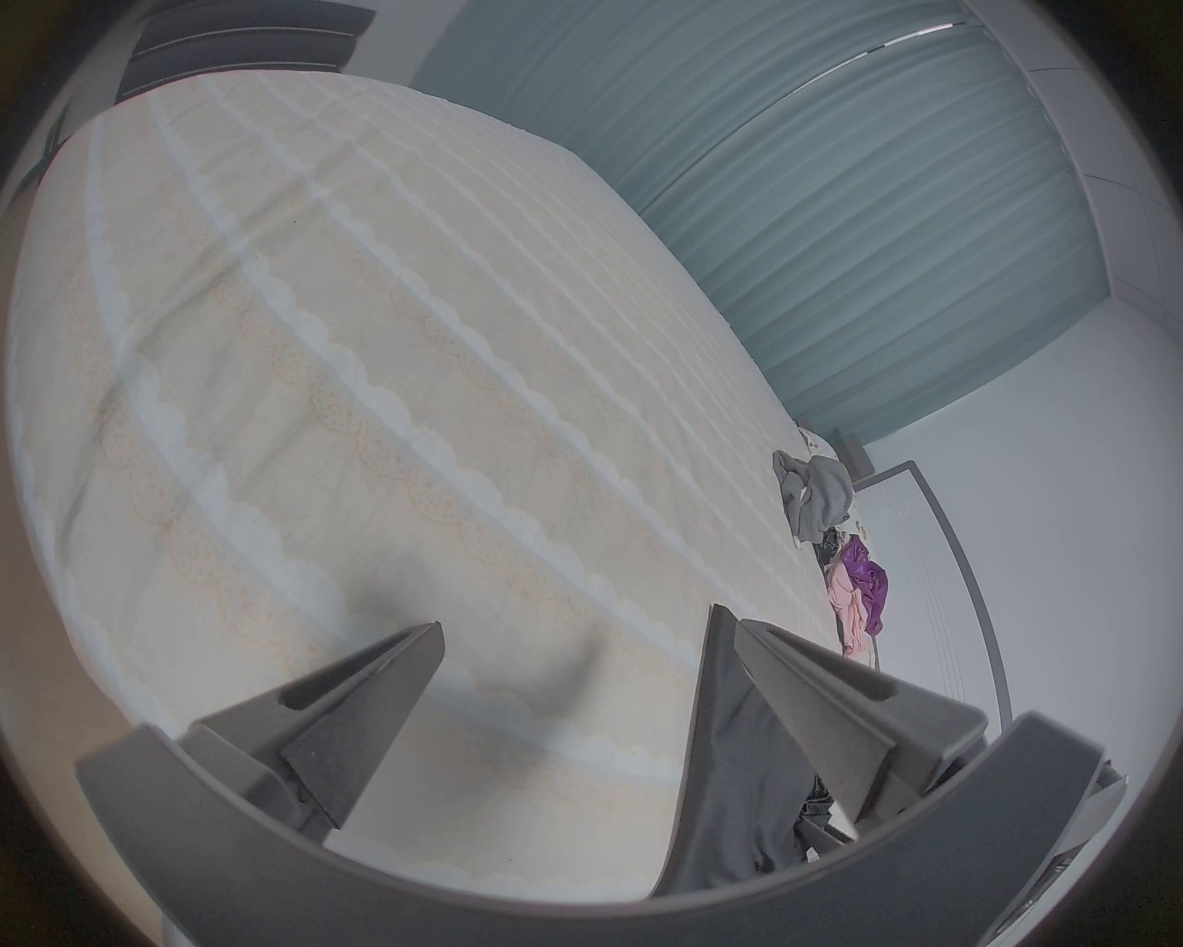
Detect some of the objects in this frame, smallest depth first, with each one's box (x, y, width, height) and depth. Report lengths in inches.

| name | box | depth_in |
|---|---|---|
| gray cloth | [773, 451, 81, 92] | 20.1 |
| purple cloth | [840, 536, 48, 100] | 21.8 |
| pink cloth | [827, 558, 41, 98] | 21.9 |
| black fabric | [814, 527, 26, 44] | 23.9 |

